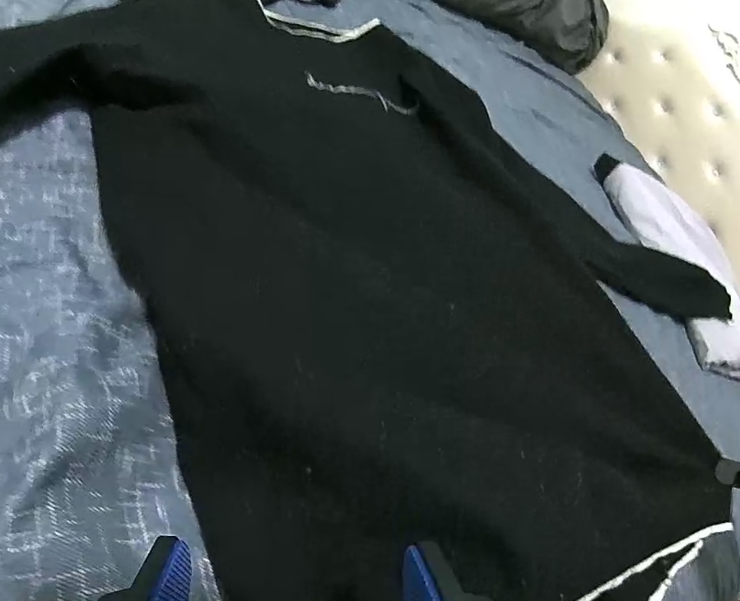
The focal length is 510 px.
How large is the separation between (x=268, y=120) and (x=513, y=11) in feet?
3.341

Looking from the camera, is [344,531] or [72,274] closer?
[344,531]

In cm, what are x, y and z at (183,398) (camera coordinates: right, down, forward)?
(-7.5, 3.8, 19.3)

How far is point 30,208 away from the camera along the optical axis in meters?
0.216

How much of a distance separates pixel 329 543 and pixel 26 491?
0.114 meters

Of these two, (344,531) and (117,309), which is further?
(117,309)

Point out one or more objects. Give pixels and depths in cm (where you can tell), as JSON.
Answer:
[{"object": "folded light grey garment", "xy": [667, 211], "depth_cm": 73.0}, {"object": "black long-sleeved sweater", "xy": [375, 312]}]

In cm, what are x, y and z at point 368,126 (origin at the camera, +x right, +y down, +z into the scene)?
(0.2, -14.3, 39.9)

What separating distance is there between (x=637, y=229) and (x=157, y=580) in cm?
78.5

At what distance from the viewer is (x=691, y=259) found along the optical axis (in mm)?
671

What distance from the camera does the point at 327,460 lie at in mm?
192

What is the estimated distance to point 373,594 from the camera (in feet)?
0.540

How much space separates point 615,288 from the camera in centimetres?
54.4

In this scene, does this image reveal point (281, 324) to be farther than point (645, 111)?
No

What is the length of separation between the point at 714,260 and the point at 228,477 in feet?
2.834

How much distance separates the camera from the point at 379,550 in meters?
0.176

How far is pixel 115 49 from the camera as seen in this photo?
0.253 metres

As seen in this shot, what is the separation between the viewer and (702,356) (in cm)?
57.1
